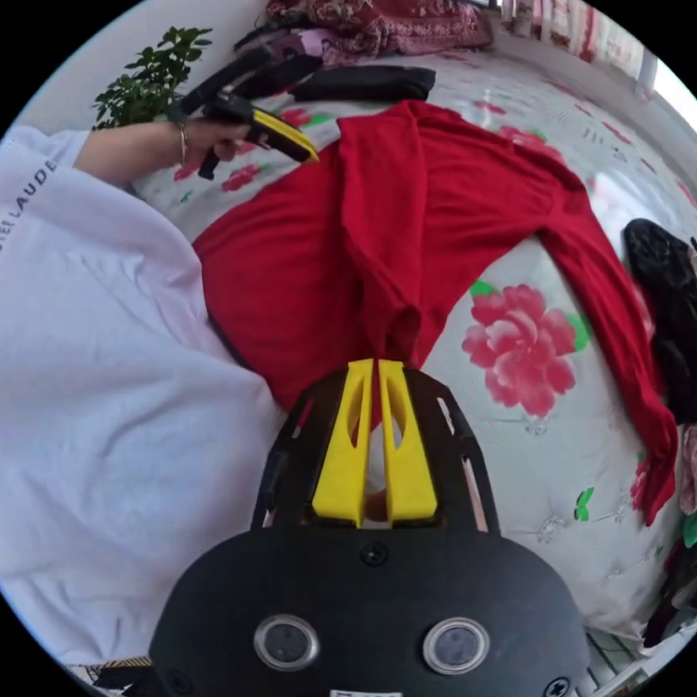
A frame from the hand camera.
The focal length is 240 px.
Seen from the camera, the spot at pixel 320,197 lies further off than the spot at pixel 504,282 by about 6.2cm.
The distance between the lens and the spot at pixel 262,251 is 26.0cm.
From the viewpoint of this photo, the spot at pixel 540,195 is 21.5cm away.
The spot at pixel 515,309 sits 19.7cm from the camera.
